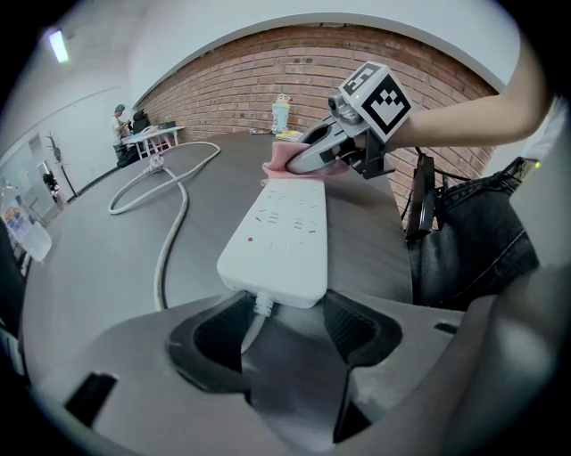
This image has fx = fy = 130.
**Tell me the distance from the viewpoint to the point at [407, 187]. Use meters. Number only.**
0.589

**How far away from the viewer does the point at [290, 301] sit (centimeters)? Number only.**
9.5

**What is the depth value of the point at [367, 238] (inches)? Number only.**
6.8

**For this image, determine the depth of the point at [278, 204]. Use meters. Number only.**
0.153

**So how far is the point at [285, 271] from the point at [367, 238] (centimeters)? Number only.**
14.0

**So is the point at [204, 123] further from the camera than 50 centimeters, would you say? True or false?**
True.

